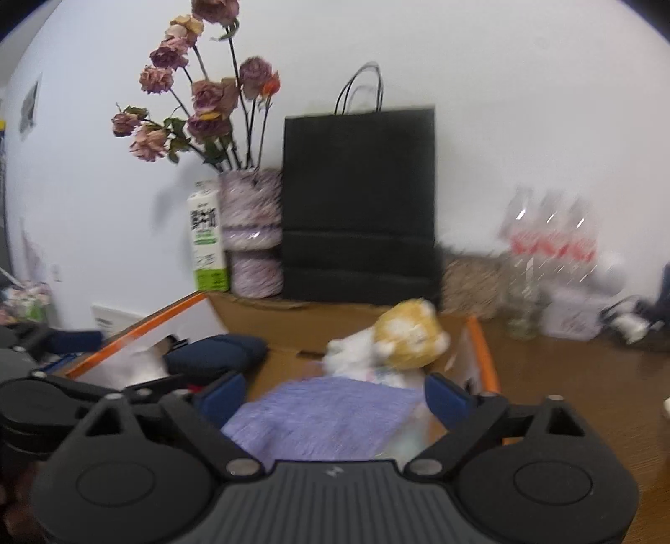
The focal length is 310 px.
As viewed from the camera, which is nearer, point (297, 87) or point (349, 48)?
point (349, 48)

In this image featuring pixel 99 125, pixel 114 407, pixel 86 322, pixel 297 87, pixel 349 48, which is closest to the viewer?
pixel 114 407

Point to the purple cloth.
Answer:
[327, 419]

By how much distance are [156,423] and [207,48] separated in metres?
0.85

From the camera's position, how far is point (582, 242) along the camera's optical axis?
41.7 cm

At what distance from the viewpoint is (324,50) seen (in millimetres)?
477

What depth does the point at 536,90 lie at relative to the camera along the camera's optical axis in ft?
1.26

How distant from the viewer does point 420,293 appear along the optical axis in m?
0.47

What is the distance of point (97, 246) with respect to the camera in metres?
0.88

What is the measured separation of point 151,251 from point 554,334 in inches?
38.81

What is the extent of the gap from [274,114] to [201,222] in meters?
0.27

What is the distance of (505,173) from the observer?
0.47m

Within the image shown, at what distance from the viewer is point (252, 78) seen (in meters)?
0.37

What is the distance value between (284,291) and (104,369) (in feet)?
1.16

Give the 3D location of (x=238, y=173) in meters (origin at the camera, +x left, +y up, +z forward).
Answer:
(0.171, 0.223, 0.491)

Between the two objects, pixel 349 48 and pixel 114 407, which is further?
pixel 349 48

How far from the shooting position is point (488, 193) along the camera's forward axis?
491mm

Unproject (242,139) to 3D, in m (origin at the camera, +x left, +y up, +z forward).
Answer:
(0.175, 0.304, 0.508)
